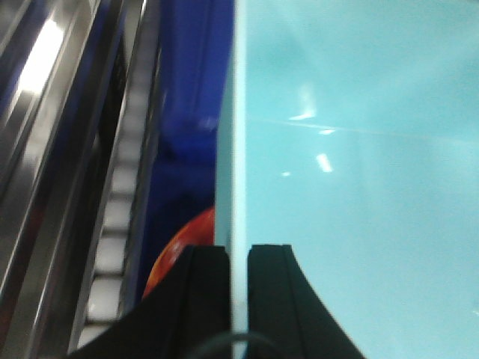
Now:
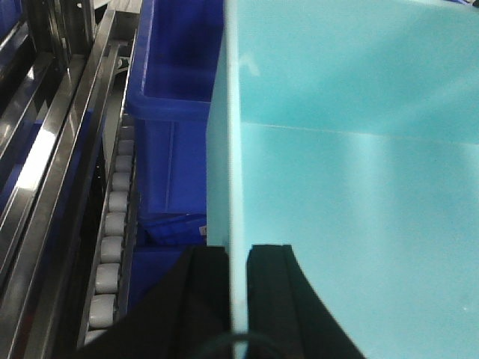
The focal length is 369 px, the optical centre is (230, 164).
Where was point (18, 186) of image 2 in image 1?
[23, 76]
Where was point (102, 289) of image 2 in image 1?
[116, 195]
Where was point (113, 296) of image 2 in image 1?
[128, 204]
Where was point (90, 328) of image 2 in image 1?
[104, 235]
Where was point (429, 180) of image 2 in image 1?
out of view
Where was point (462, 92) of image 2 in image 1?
out of view
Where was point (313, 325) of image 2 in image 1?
on the gripper
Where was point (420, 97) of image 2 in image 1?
out of view
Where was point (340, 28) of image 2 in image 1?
out of view
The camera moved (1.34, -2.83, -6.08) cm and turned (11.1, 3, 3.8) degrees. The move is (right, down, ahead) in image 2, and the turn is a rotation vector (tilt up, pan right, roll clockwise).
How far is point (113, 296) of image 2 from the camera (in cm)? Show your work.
Match in image 1: (128, 204)
Lens distortion: small
Corrected for the turn = (128, 204) rotated by (-11.1, -3, -3.8) degrees = (107, 288)
Parallax in y = 288 - 296 = -8 px, too small to triangulate
Depth by eye ~ 40.1 cm
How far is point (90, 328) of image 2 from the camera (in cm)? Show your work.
Match in image 1: (104, 235)
Lens distortion: small
Corrected for the turn = (104, 235) rotated by (-11.1, -3, -3.8) degrees = (81, 325)
Parallax in x = 81 - 90 = -9 px, too small to triangulate
Depth by eye ~ 40.9 cm
